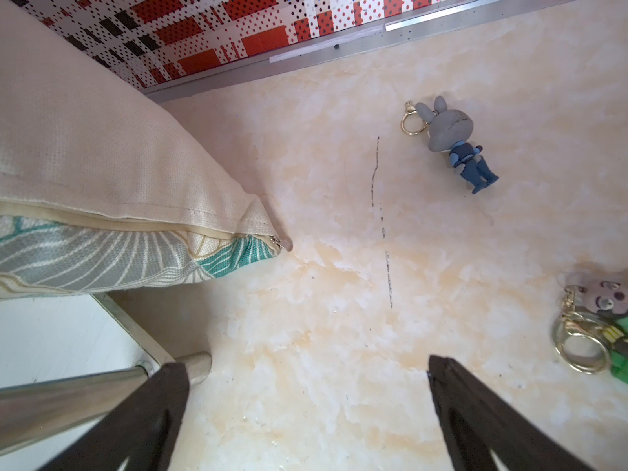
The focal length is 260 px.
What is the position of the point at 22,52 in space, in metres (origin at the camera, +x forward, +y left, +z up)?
(0.124, 0.144, 0.084)

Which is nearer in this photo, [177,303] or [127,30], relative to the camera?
[177,303]

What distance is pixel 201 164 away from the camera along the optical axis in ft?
0.68

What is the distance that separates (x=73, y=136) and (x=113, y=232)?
4.9cm

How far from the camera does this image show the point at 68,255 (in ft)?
0.42

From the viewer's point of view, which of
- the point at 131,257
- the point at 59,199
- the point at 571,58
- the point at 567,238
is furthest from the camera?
the point at 571,58

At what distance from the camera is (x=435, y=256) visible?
21.2 cm

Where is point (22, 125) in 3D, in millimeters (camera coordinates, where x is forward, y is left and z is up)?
(113, 131, 46)

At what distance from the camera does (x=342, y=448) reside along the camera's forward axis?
0.20m

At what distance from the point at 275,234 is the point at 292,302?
0.06 meters

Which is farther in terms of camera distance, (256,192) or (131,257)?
(256,192)

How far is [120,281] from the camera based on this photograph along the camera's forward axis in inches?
6.81

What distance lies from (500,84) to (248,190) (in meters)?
0.25

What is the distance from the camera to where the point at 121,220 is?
0.15m

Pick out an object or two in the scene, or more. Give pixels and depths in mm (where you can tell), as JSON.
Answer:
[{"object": "gray rabbit keyring", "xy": [453, 143]}, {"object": "chrome leg", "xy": [49, 391], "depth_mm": 144}]

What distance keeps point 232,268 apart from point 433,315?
17.8 cm

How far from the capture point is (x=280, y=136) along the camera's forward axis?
0.963 feet

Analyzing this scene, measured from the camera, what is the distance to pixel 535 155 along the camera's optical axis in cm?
20.8
